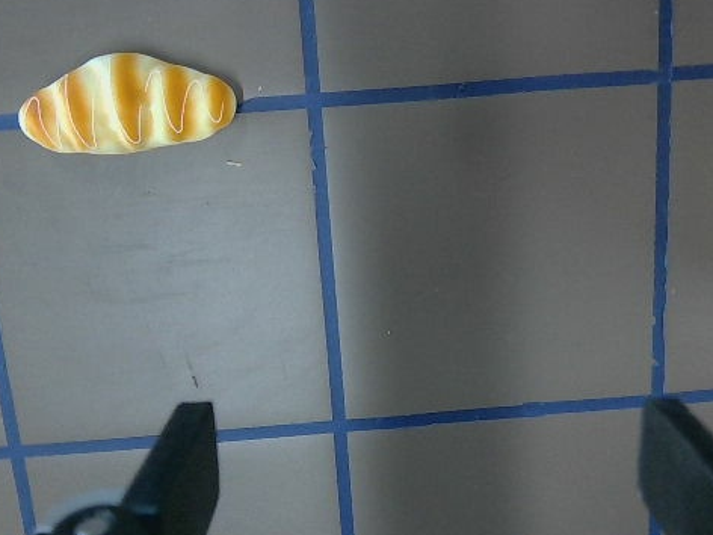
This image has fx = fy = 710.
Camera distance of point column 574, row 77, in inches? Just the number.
17.4

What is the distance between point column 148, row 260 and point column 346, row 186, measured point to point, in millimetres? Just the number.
140

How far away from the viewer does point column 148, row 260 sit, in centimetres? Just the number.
47.3

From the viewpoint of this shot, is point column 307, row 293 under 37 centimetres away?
Nope

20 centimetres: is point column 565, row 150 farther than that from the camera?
Yep

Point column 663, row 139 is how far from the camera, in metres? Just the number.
0.453

